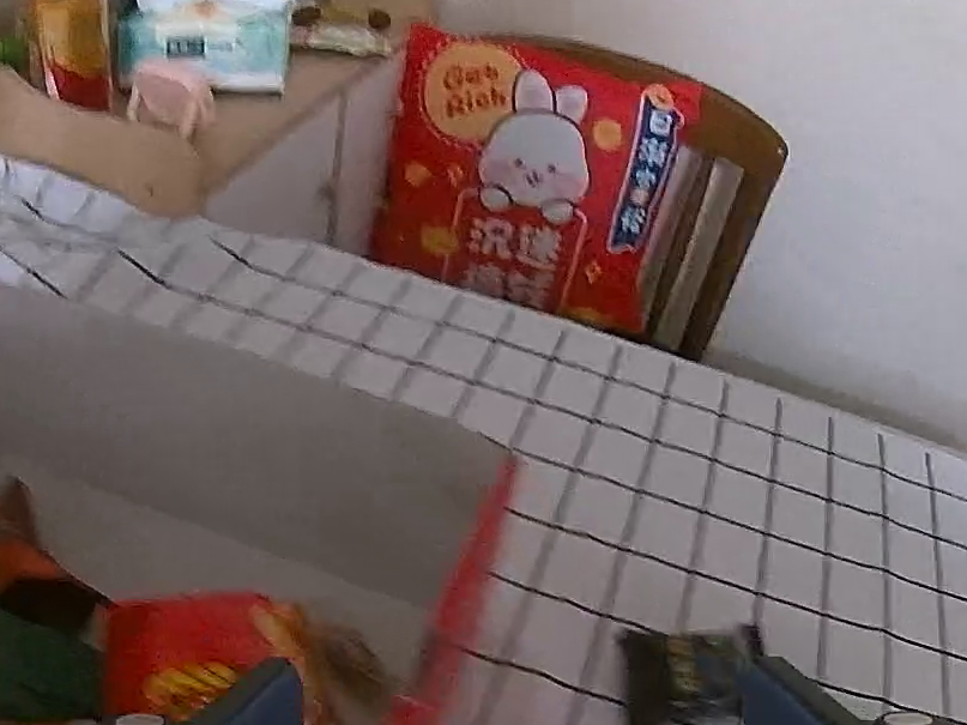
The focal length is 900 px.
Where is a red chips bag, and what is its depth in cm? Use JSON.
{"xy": [531, 165], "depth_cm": 100.6}
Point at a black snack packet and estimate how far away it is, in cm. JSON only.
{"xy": [677, 674], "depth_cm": 38.0}
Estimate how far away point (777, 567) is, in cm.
47.9
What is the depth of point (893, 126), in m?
1.028
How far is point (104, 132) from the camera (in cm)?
59.5
